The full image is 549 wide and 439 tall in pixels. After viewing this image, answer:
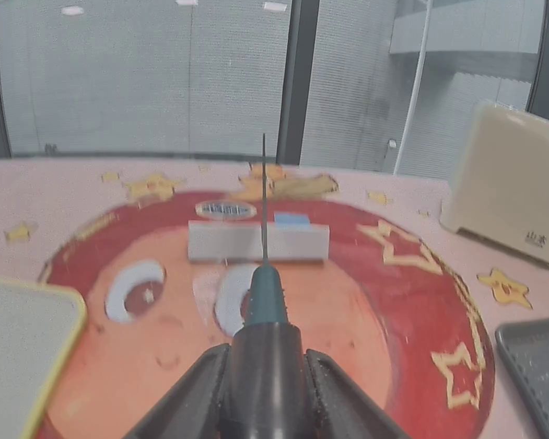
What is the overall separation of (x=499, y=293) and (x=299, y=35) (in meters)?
0.97

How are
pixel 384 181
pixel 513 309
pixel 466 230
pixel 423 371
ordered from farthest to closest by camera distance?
pixel 384 181 > pixel 466 230 > pixel 513 309 > pixel 423 371

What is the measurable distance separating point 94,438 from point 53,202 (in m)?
0.28

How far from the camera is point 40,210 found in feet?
0.83

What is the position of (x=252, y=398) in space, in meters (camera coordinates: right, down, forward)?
(-0.006, 0.048, 0.064)

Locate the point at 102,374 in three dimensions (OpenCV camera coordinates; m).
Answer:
(-0.094, 0.086, 0.121)

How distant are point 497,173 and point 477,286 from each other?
139mm

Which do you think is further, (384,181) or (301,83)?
(301,83)

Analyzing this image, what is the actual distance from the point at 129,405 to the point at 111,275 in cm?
10.7

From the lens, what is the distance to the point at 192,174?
38.6 centimetres

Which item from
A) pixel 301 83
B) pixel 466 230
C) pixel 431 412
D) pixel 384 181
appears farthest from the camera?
pixel 301 83

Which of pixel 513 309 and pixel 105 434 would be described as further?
pixel 513 309

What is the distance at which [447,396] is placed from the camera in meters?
0.13

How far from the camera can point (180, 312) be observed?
0.559 feet

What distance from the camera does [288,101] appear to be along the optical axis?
0.97 m

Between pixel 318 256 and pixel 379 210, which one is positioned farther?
pixel 379 210

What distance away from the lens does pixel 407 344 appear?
6.42 inches

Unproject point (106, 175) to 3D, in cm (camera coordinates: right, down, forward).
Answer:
(-24.5, -6.3, 35.3)

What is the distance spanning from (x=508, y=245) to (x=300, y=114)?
2.812ft

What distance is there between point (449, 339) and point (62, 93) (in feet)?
4.60

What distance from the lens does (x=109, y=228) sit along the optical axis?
243 mm

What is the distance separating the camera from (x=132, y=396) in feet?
0.38

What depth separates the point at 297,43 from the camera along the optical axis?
2.826ft
